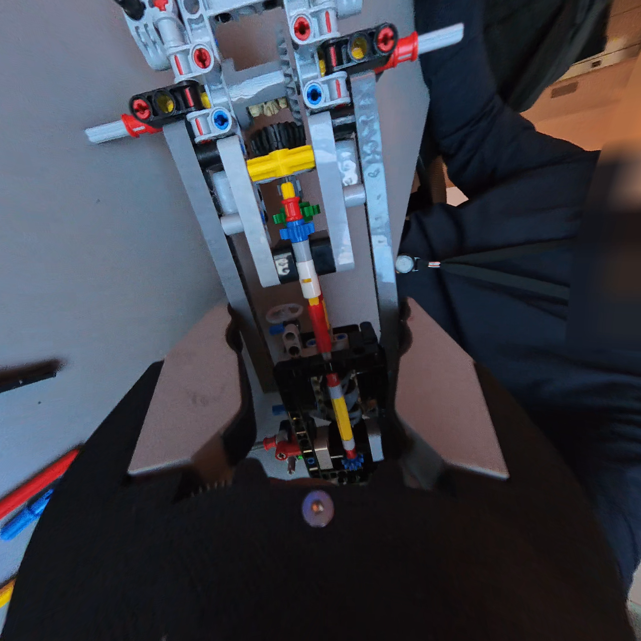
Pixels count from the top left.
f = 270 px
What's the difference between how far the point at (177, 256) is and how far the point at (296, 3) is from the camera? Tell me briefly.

Depth difference is 5.0cm.

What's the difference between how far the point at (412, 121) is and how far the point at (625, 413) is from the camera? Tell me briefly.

Depth difference is 8.8cm.

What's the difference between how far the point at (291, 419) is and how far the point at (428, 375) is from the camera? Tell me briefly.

Depth difference is 4.7cm.

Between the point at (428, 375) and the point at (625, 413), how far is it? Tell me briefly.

Straight line: 35.2cm.

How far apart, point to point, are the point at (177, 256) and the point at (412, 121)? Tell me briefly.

That's roughly 38.9cm.

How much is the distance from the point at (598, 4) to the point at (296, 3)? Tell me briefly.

The distance is about 136.0cm.

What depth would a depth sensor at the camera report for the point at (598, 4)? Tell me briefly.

It's roughly 78.5cm from the lens.

